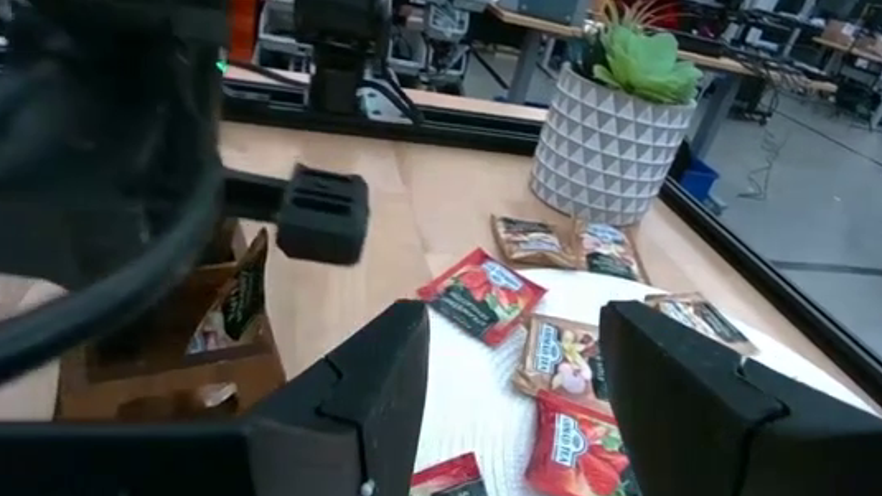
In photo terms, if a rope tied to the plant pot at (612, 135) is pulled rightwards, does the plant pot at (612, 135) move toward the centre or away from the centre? away from the centre
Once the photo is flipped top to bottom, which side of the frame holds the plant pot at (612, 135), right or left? right
